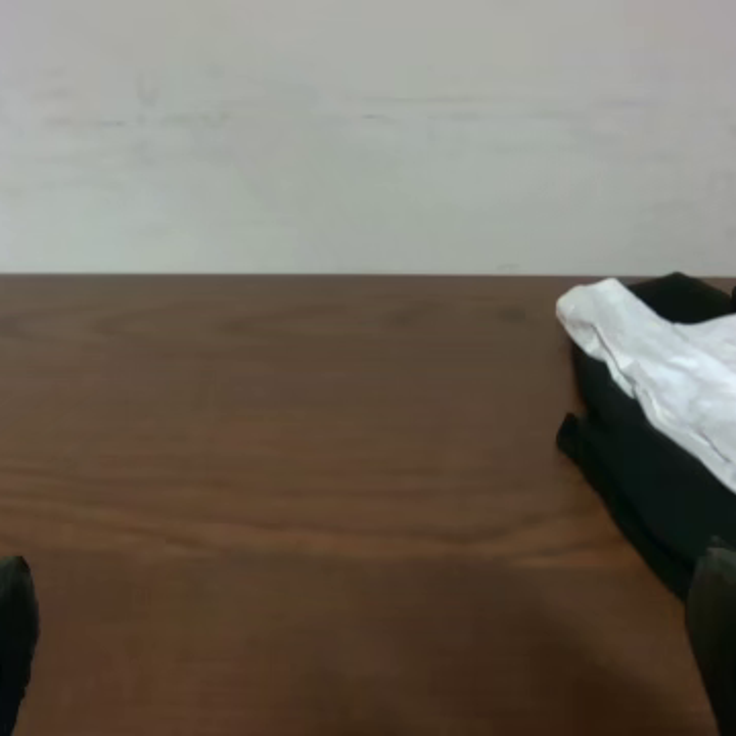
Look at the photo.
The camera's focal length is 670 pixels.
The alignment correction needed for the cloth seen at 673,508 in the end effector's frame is 0.153 m right and 0.125 m down.
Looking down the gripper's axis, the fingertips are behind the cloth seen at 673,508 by 0.193 m.
